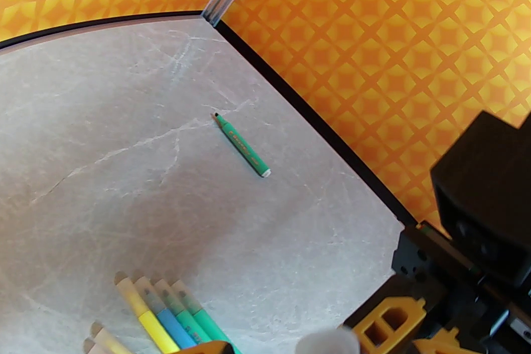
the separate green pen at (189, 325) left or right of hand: left
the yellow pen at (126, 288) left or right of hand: left
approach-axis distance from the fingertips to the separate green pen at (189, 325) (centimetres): 12.9
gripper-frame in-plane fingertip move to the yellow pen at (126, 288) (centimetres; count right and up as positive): (-15.3, -11.5)
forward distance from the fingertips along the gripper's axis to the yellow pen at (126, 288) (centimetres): 13.1
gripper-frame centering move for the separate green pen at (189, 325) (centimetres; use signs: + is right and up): (-10.0, -15.5)
